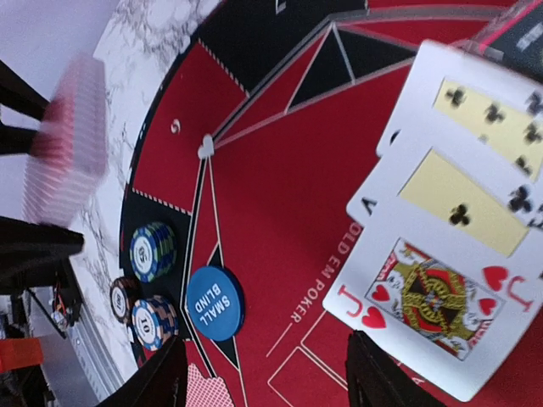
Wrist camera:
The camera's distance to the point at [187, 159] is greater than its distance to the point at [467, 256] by 0.104 metres.
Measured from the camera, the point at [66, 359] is 0.385 metres away.
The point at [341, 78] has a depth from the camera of 0.139 metres.
